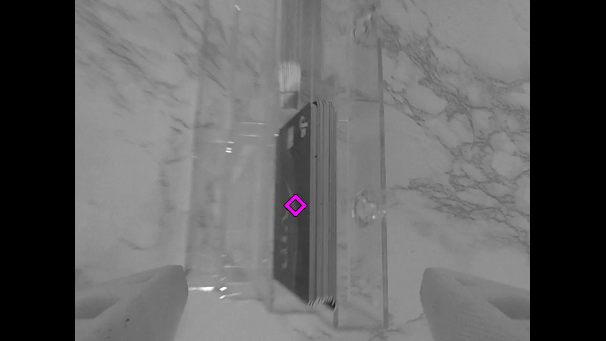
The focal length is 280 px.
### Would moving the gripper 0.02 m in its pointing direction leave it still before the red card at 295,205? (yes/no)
yes

